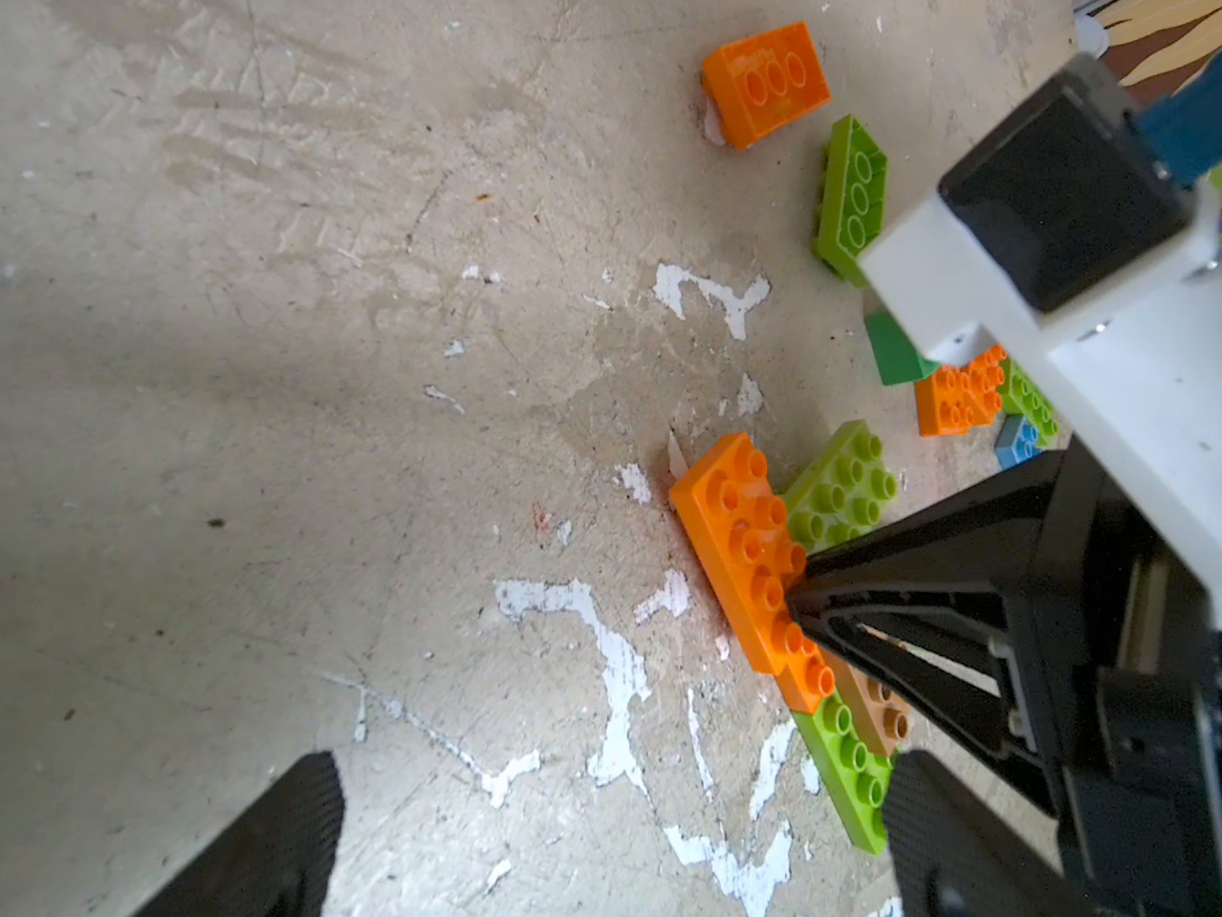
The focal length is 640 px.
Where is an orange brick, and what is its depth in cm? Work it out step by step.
Position in the image: (730, 510)
Endpoints: (706, 455), (822, 699)
Span in the image = √((822 − 706)² + (699 − 455)²) = 270 px
True span ≈ 8.6 cm
Depth = focal length × true span / span in the image = 640 × 8.6 / 270 = 20.4 cm
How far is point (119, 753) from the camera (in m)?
0.111
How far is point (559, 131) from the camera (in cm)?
19.0
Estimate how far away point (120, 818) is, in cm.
11.0
